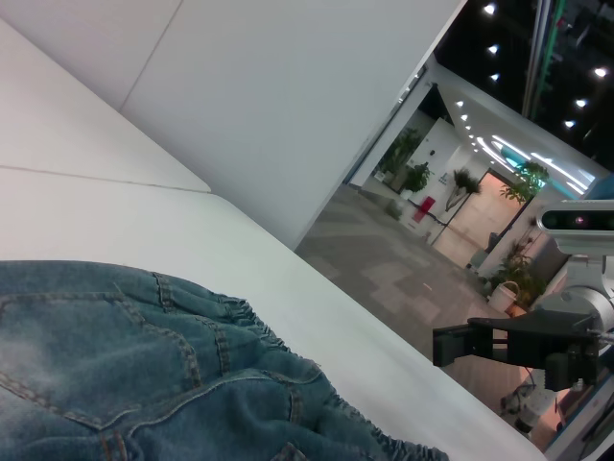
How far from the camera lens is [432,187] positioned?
18.482ft

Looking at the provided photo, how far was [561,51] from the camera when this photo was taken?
444.6 centimetres

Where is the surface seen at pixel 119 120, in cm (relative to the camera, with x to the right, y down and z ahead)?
(-28.9, -18.2, 93.8)

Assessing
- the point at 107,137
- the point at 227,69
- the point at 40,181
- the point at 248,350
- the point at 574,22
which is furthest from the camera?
the point at 574,22

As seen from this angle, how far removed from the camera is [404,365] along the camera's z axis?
0.708 meters

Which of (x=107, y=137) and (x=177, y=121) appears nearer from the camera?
(x=107, y=137)

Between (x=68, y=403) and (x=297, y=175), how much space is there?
0.644 metres

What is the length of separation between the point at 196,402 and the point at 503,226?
5453 millimetres

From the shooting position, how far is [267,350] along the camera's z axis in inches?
18.18

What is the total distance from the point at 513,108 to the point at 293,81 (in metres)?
4.999

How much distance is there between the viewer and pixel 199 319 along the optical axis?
441mm

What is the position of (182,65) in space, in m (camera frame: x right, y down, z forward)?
(-0.193, -0.277, 0.964)

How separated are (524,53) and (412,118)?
111.9cm

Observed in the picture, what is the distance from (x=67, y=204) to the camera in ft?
1.750

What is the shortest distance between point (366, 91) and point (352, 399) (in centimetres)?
50.7

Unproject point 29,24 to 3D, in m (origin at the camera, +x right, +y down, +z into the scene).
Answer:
(-0.481, -0.372, 1.045)

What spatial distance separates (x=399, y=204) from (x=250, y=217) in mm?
4912

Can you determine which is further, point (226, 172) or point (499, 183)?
point (499, 183)

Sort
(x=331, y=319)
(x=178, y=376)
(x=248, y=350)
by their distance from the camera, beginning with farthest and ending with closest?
(x=331, y=319)
(x=248, y=350)
(x=178, y=376)

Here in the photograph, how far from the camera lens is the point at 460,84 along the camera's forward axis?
5554 mm

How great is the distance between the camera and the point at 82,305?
0.384 meters

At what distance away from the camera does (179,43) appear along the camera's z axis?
37.99 inches

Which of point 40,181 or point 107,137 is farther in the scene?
point 107,137
